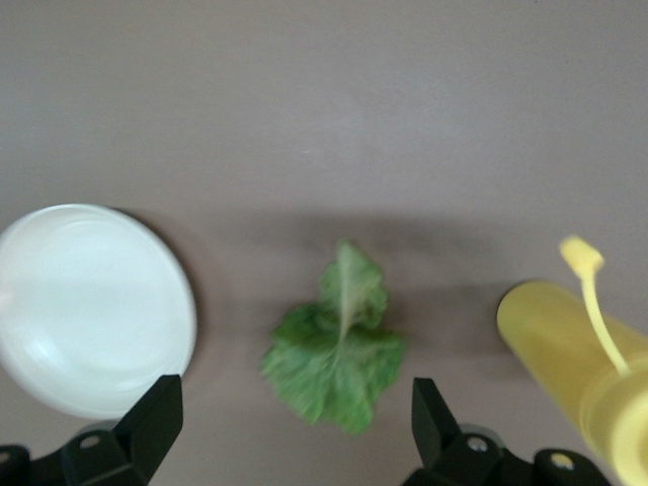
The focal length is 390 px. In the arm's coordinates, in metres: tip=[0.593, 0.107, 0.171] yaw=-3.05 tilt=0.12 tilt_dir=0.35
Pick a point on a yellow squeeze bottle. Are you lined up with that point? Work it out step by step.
Yellow squeeze bottle: at (583, 354)
Spot straight below the gripper: (334, 286)
Gap right in the picture ≈ 0.147 m
Gap up in the picture ≈ -0.009 m
Picture right, in the arm's axes = (cos(yaw), sin(yaw)) = (cos(-3.05), sin(-3.05)) = (-0.996, -0.091)
Picture up, in the arm's axes = (-sin(yaw), cos(yaw)) = (0.091, -0.996)
Move = gap right × picture right + gap up × picture up = 0.147 × (-0.996, -0.091) + (-0.009) × (0.091, -0.996) = (-0.147, -0.004) m
Target = tip + move = (0.593, 0.107) + (-0.147, -0.004) = (0.446, 0.103) m
Distance to move = √((-0.147)² + (-0.004)²) = 0.147 m
Lined up (within 0.02 m)? 0.147 ≥ 0.02, so no
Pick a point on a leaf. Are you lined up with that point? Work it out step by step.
Leaf: at (329, 363)
Spot straight below the gripper: (334, 286)
Gap right in the picture ≈ -0.004 m
Gap up in the picture ≈ -0.065 m
Picture right, in the arm's axes = (cos(yaw), sin(yaw)) = (cos(-3.05), sin(-3.05)) = (-0.996, -0.091)
Picture up, in the arm's axes = (-sin(yaw), cos(yaw)) = (0.091, -0.996)
Move = gap right × picture right + gap up × picture up = -0.004 × (-0.996, -0.091) + (-0.065) × (0.091, -0.996) = (-0.002, 0.065) m
Target = tip + move = (0.593, 0.107) + (-0.002, 0.065) = (0.591, 0.172) m
Distance to move = √((-0.002)² + 0.065²) = 0.065 m
Lined up (within 0.02 m)? 0.065 ≥ 0.02, so no
